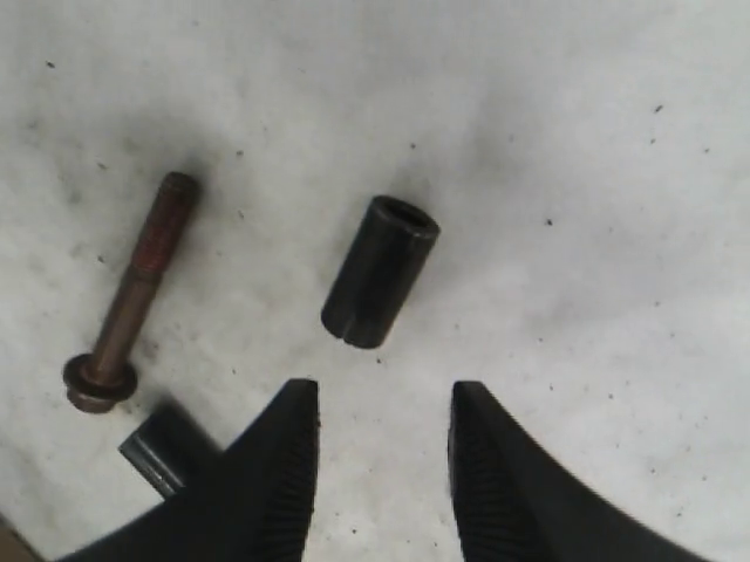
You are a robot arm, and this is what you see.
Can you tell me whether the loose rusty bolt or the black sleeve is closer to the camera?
the black sleeve
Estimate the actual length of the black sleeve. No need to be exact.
about 4 centimetres
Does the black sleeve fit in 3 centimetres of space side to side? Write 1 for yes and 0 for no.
1
